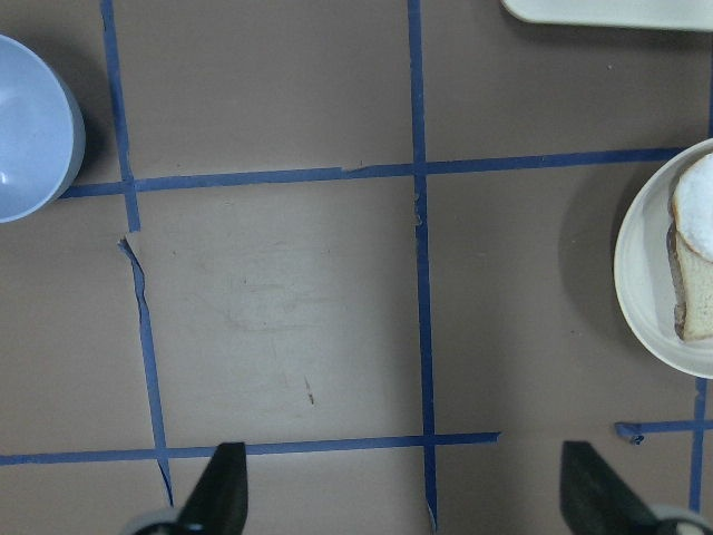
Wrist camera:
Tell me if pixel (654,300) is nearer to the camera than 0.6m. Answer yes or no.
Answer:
Yes
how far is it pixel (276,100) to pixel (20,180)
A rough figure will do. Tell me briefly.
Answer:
approx 0.22m
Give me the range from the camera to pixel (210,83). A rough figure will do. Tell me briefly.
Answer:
0.41m or so.
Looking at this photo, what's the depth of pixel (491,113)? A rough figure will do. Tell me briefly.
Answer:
The depth is 0.42m.
